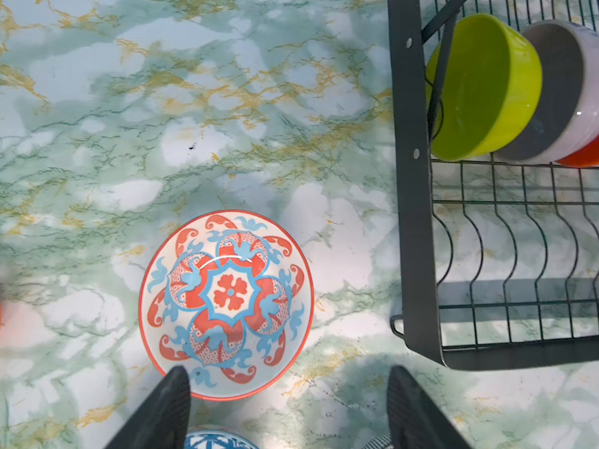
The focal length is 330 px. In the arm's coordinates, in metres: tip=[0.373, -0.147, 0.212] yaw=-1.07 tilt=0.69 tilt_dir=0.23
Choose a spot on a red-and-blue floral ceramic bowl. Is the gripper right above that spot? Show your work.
Red-and-blue floral ceramic bowl: pixel (226, 291)
Going straight down, the gripper lands at: (233, 307)
Error right in the image ≈ -0.006 m
Error up in the image ≈ 0.012 m
Image right, in the arm's axes = (cos(yaw), sin(yaw)) = (cos(-1.07), sin(-1.07)) = (0.480, -0.877)
Image up, in the arm's axes = (-sin(yaw), cos(yaw)) = (0.877, 0.480)
Move = error right × image right + error up × image up = -0.006 × (0.480, -0.877) + 0.012 × (0.877, 0.480) = (0.008, 0.011) m
Target = tip + move = (0.373, -0.147) + (0.008, 0.011) = (0.381, -0.136) m
Distance to move = √(0.008² + 0.011²) = 0.014 m
Lined up (within 0.02 m)? 0.014 < 0.02, so yes
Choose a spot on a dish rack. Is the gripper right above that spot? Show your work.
Dish rack: pixel (556, 260)
Going straight down, the gripper lands at: (233, 307)
Error right in the image ≈ 0.345 m
Error up in the image ≈ 0.037 m
Image right, in the arm's axes = (cos(yaw), sin(yaw)) = (cos(-1.07), sin(-1.07)) = (0.480, -0.877)
Image up, in the arm's axes = (-sin(yaw), cos(yaw)) = (0.877, 0.480)
Move = error right × image right + error up × image up = 0.345 × (0.480, -0.877) + 0.037 × (0.877, 0.480) = (0.198, -0.285) m
Target = tip + move = (0.373, -0.147) + (0.198, -0.285) = (0.571, -0.432) m
Distance to move = √(0.198² + (-0.285)²) = 0.347 m
Lined up (within 0.02 m)? 0.347 ≥ 0.02, so no
